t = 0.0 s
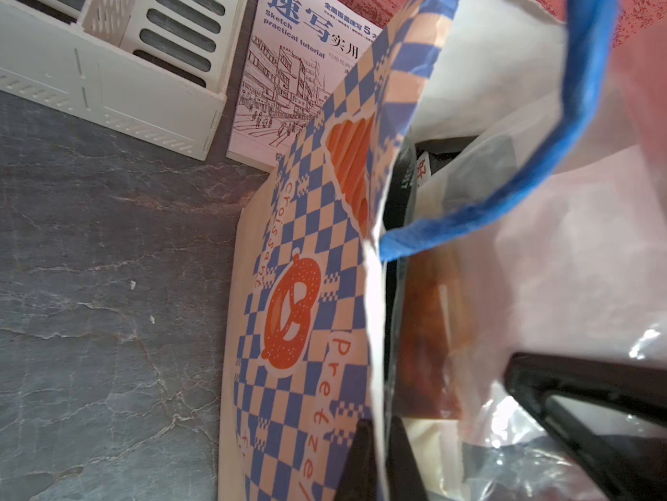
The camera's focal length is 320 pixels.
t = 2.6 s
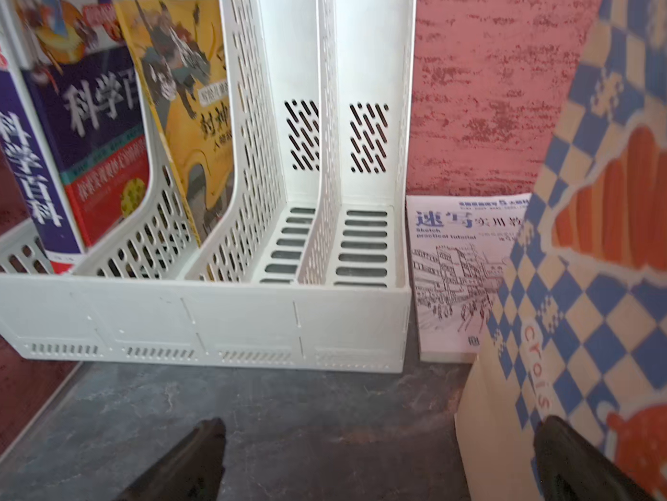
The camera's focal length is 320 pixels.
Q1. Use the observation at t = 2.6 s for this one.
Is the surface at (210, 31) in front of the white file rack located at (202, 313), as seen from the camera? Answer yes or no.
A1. no

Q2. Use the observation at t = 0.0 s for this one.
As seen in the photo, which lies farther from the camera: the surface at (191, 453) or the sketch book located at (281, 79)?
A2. sketch book located at (281, 79)

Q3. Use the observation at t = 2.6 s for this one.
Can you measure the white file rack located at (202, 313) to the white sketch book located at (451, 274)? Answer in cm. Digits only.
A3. 24.3

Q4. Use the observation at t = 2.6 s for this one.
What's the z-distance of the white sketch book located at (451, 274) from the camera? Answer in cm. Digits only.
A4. 34.2

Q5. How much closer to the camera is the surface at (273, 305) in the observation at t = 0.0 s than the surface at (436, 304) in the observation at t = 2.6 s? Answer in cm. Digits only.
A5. 12.8

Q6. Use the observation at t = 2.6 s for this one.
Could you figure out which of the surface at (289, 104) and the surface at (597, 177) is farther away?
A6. surface at (289, 104)

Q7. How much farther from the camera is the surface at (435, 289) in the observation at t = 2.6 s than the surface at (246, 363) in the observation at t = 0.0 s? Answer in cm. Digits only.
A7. 13.0

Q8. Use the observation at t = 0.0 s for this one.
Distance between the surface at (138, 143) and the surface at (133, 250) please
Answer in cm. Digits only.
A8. 8.6

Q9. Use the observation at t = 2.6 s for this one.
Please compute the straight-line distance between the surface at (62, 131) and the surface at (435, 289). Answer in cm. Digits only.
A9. 32.4

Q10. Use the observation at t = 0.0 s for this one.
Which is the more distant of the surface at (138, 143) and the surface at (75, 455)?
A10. surface at (138, 143)

